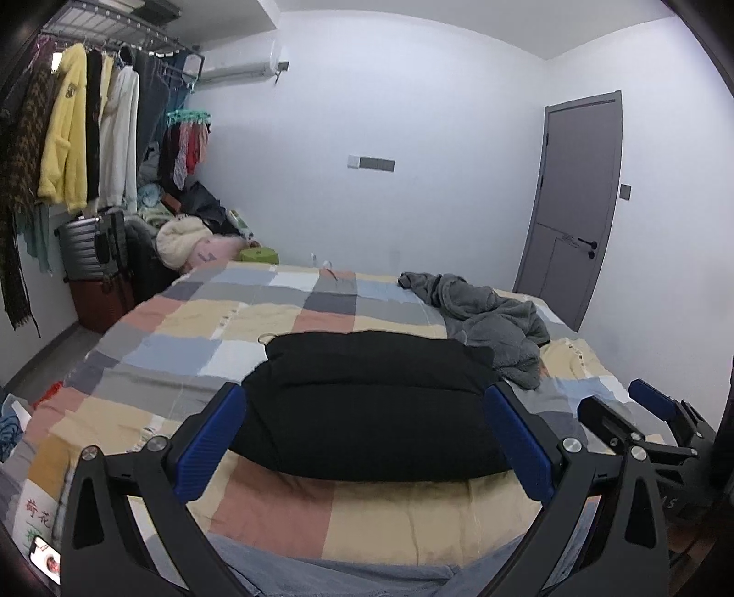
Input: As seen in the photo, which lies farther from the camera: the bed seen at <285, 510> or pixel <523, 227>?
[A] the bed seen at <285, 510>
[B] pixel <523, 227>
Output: [B]
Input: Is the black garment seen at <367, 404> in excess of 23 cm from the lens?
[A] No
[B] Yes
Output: [B]
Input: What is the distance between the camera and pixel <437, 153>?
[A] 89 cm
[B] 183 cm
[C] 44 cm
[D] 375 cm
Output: [B]
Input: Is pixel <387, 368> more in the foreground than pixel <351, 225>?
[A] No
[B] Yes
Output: [B]
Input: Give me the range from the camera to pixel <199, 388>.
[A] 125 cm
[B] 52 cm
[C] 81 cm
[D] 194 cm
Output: [B]
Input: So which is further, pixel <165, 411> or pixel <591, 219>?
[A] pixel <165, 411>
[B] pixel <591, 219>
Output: [B]
